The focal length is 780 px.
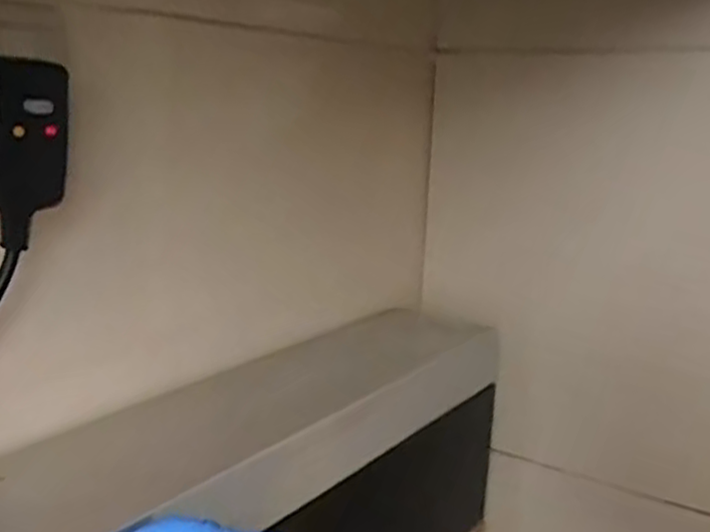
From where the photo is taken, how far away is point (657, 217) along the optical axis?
1129 millimetres

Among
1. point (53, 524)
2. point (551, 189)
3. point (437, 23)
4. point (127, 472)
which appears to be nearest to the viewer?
point (53, 524)

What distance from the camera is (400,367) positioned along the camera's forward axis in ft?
2.146

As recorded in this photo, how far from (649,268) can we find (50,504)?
105.4 cm

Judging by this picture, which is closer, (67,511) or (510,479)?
(67,511)

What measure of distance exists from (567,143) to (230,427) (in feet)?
2.067

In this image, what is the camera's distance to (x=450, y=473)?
0.823m

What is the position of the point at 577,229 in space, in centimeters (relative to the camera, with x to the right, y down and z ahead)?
(33.9, -5.6, 119.4)

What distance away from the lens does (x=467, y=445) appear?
31.62 inches

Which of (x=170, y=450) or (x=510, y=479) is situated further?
(x=510, y=479)

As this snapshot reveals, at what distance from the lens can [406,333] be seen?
72.7cm

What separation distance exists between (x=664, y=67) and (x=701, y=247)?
54.3cm

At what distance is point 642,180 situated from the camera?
1039mm

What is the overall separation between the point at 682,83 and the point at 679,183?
0.974 ft

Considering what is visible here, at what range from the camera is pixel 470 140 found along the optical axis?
1.089 meters

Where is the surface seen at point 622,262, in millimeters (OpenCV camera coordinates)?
(425, -6, 1250)

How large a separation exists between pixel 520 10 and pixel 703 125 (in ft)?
0.988

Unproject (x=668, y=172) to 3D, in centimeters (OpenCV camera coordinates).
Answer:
(40.1, -12.0, 100.6)

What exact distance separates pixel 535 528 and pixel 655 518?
0.392 ft

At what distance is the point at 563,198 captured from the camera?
1126mm

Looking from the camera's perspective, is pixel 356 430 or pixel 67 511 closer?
pixel 67 511

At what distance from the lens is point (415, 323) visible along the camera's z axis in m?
0.751

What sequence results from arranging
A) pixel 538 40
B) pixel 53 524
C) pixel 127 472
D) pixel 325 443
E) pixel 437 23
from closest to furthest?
pixel 53 524 → pixel 127 472 → pixel 325 443 → pixel 538 40 → pixel 437 23
